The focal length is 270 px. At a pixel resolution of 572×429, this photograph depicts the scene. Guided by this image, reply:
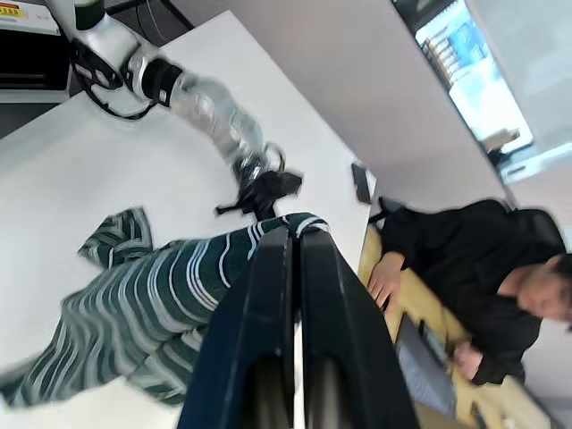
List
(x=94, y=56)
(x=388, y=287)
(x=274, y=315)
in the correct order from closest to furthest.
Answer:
(x=274, y=315) → (x=94, y=56) → (x=388, y=287)

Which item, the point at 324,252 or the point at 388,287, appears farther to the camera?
the point at 388,287

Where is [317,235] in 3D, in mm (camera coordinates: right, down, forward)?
(9, 3, 86)

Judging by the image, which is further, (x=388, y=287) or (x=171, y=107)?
(x=388, y=287)

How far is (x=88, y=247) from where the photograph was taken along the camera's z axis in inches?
14.56

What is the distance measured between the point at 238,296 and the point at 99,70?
45.6 cm

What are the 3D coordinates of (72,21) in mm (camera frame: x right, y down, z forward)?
(-263, -252, 324)

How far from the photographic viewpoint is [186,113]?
1.244ft

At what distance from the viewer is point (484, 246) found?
0.89m

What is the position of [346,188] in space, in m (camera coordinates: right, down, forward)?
(0.183, -0.124, 0.857)

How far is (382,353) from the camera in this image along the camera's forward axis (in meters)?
0.06

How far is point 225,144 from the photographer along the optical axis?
385mm

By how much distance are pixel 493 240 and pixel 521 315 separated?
24.7cm

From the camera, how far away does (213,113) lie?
1.209 ft

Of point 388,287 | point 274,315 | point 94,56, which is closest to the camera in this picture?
point 274,315

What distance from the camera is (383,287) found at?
30.36 inches

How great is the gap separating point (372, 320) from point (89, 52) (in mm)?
471

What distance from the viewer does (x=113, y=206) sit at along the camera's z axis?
411mm

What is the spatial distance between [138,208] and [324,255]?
436mm

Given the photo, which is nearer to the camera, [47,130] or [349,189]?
[47,130]

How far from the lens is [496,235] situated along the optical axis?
88.7 centimetres

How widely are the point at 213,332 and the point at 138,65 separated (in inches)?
16.85
